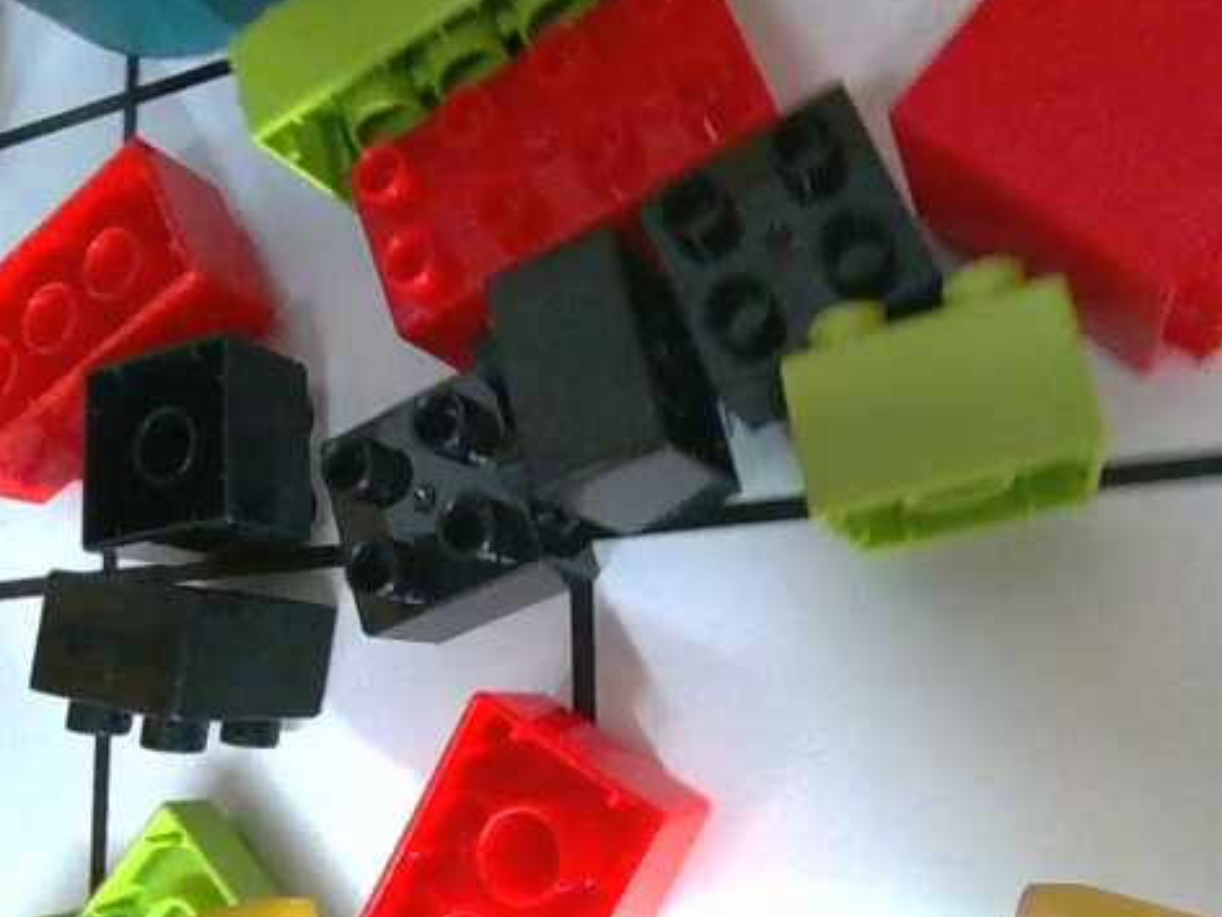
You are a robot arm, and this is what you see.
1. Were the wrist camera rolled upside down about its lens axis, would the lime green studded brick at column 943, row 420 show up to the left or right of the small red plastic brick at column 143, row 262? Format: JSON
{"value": "left"}
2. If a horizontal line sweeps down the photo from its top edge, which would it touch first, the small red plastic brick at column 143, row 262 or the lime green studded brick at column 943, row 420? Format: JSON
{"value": "the small red plastic brick"}
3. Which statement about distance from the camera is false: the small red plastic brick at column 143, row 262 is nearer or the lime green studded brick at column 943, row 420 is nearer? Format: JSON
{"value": "the small red plastic brick is nearer"}
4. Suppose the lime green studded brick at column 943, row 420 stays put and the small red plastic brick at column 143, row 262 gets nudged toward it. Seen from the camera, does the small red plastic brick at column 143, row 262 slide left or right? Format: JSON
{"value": "right"}
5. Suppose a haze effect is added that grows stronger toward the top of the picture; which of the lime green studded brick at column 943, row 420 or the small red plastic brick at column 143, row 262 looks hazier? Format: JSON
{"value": "the small red plastic brick"}
